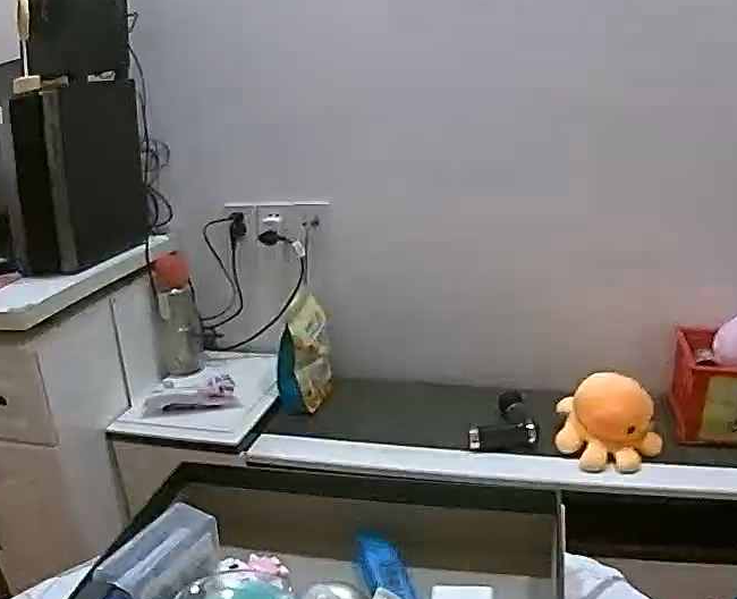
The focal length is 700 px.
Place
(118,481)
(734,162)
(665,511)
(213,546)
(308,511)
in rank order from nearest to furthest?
(213,546) < (308,511) < (665,511) < (734,162) < (118,481)

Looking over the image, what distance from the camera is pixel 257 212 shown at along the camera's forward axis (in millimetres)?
1486

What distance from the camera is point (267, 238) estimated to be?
1480 mm

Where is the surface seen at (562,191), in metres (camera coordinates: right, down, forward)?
(0.375, -0.217, 1.321)

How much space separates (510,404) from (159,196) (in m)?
0.900

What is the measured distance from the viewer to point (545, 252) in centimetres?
136.2

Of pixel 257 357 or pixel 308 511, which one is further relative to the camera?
pixel 257 357

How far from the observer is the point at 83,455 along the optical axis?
3.992ft

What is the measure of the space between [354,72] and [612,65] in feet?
1.653

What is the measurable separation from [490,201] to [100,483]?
0.945 meters

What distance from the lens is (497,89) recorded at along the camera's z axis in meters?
1.299

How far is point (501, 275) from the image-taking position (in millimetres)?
1397

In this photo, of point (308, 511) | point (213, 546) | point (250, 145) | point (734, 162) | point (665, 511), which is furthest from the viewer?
point (250, 145)

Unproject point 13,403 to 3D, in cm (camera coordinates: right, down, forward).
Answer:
(-64.0, 16.6, 112.9)

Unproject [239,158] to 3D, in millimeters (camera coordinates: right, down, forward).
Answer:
(-277, -306, 1468)

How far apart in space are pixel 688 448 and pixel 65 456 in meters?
1.133

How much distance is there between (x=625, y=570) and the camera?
3.494ft

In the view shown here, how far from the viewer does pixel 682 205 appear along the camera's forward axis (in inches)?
49.88

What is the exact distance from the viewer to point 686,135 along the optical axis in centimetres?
122.8

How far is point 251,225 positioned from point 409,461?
24.89 inches

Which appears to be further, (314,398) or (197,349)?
(197,349)

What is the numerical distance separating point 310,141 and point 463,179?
0.324 metres

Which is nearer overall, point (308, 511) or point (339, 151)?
point (308, 511)
